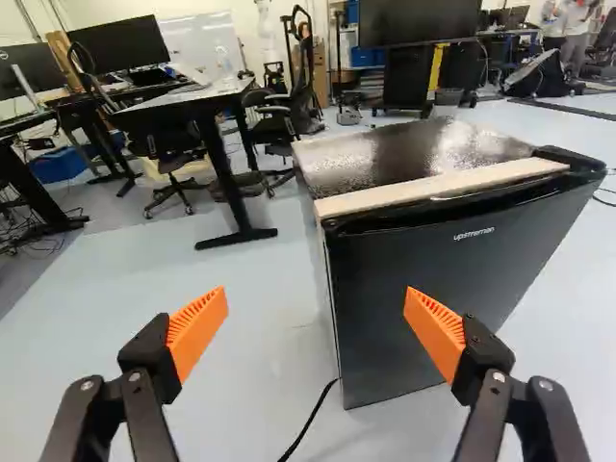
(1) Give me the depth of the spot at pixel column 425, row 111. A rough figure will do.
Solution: About 362 centimeters.
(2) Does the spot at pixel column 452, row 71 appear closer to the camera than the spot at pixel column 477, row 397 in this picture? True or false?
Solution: False.
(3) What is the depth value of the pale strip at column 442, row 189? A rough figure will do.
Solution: About 35 centimeters.
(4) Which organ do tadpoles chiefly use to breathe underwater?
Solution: Tadpoles chiefly use gills to breathe underwater.
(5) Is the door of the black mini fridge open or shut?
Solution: The door of the mini fridge is shut.
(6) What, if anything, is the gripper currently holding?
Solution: Nothing
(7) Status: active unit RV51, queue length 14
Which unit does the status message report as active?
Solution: The active unit is RV51.
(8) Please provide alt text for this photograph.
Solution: A gripper with orange-padded fingers faces a black upstreman mini fridge on the floor of a room with desks, monitors and office chairs.
